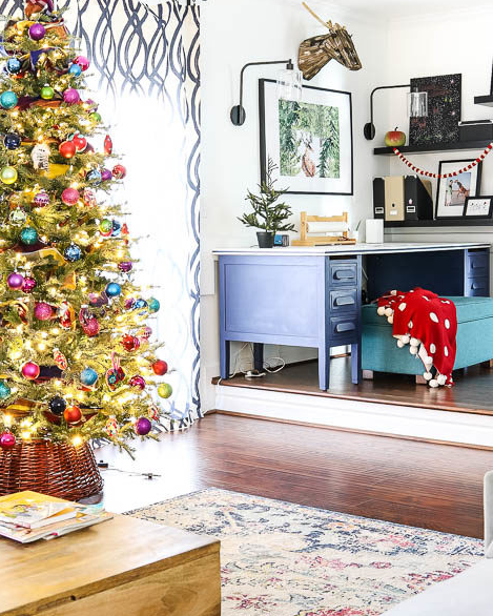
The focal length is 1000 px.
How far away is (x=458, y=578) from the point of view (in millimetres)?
2042

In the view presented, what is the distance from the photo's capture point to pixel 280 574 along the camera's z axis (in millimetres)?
3186

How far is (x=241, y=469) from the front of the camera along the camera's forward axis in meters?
4.66

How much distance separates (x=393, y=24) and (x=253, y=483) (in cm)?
477

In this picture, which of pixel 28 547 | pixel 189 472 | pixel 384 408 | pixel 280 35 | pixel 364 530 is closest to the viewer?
pixel 28 547

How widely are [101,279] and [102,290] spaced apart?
0.05 meters

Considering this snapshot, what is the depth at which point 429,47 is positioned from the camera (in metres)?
7.88

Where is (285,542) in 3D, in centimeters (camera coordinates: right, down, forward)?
(14, 83, 352)

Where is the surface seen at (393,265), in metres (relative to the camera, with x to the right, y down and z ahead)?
(1.09, -0.31, 7.53)

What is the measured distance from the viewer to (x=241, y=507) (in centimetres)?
399

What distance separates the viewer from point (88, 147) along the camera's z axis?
390 centimetres

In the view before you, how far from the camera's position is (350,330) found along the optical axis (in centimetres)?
606

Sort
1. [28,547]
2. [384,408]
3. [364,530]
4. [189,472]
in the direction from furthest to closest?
[384,408] → [189,472] → [364,530] → [28,547]

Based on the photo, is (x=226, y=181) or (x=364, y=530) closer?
(x=364, y=530)

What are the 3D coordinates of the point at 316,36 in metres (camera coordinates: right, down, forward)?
(0.47, -1.84, 6.98)

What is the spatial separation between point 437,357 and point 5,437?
3040 mm

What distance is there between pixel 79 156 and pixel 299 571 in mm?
1769

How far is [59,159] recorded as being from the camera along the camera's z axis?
12.5 ft

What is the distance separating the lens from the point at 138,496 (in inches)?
165

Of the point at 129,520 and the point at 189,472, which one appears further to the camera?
the point at 189,472

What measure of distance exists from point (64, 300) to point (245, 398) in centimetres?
247

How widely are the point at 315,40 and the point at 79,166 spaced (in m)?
3.42

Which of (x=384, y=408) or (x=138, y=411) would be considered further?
(x=384, y=408)
